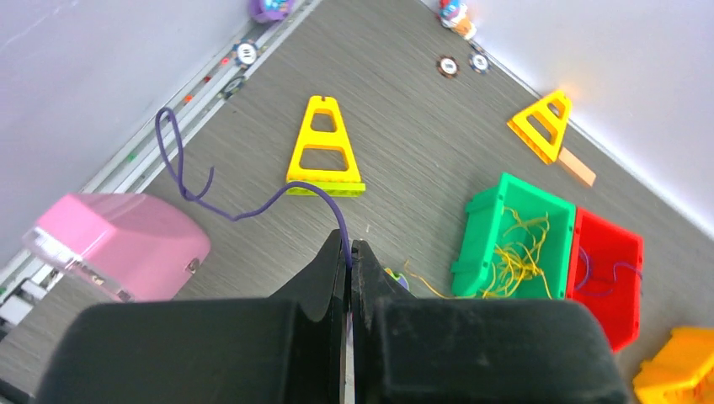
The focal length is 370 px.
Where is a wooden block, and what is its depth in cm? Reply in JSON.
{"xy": [568, 162], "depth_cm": 59.3}
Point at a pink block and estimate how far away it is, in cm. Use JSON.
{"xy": [135, 243], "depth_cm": 25.0}
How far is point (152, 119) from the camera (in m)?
0.452
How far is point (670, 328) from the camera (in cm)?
58.5
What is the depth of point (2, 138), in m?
0.294
